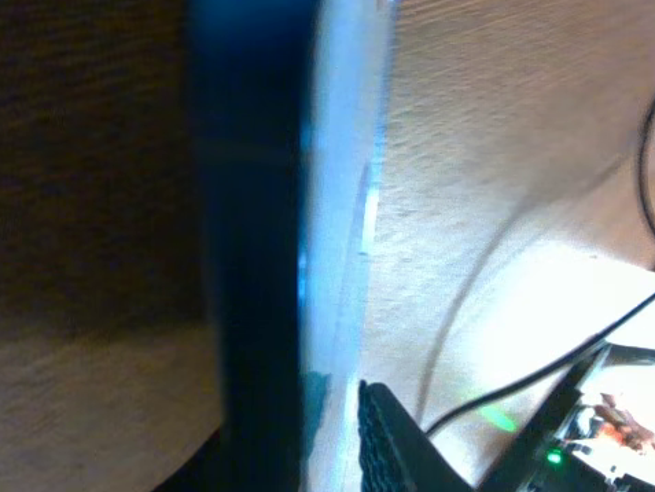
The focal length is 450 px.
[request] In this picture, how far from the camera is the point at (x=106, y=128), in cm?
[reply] 6.7 centimetres or so.
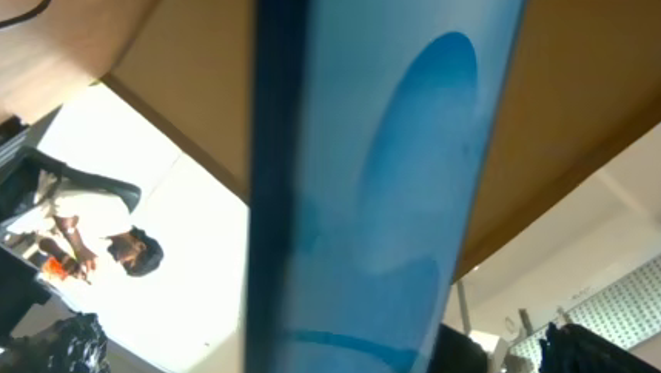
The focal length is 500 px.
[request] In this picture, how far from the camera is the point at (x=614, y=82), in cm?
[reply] 86.7 centimetres or so.
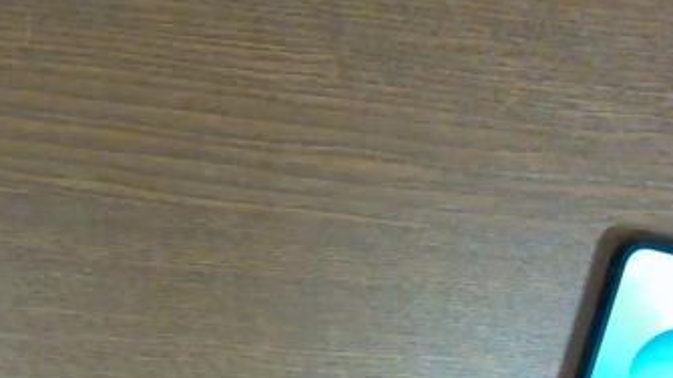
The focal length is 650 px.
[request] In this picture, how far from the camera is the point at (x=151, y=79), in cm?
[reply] 23.6 centimetres or so.
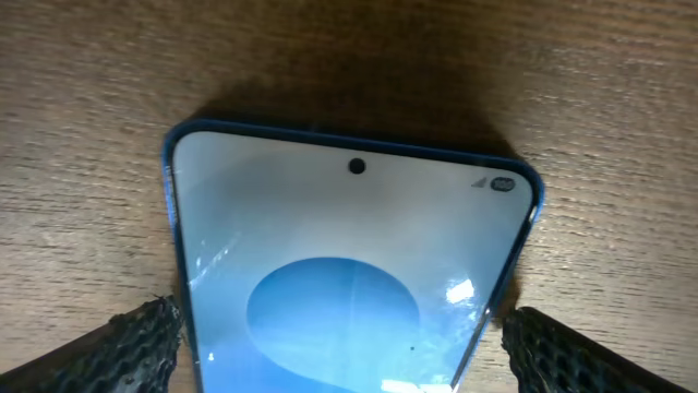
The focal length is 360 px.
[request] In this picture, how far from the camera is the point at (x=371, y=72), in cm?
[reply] 6.9 centimetres or so.
